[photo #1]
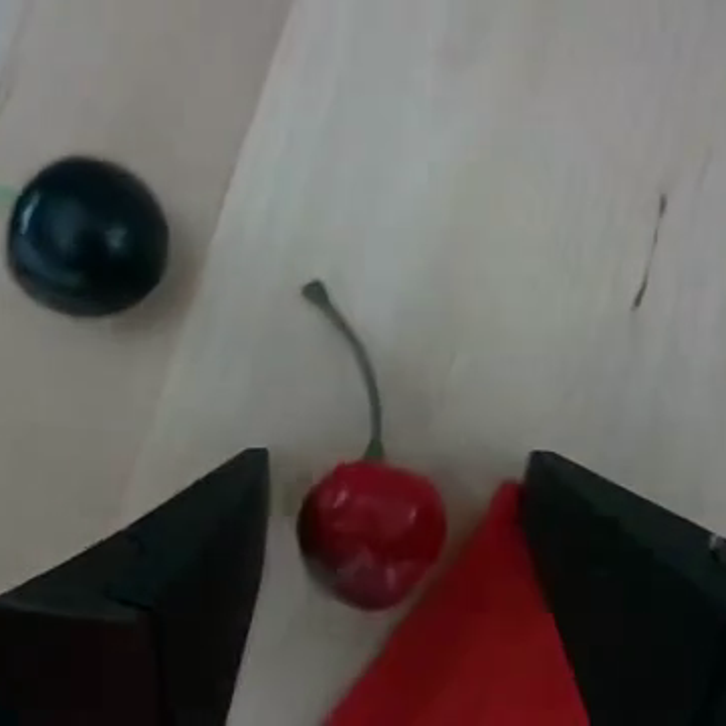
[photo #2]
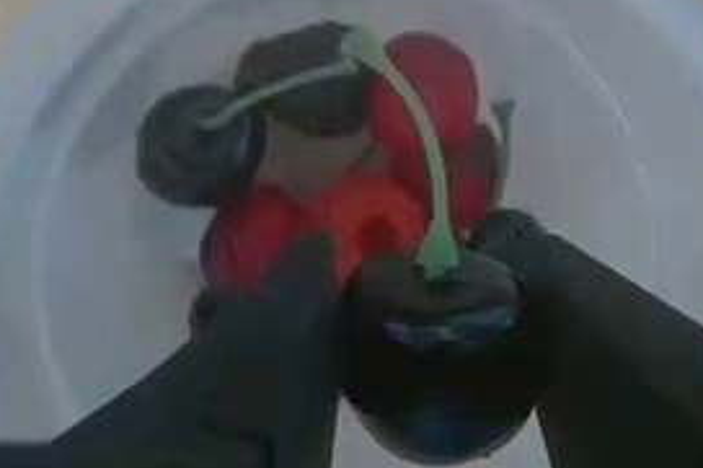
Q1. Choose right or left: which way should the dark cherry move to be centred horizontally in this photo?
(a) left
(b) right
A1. (b)

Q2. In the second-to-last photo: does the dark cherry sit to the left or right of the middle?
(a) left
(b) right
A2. (a)

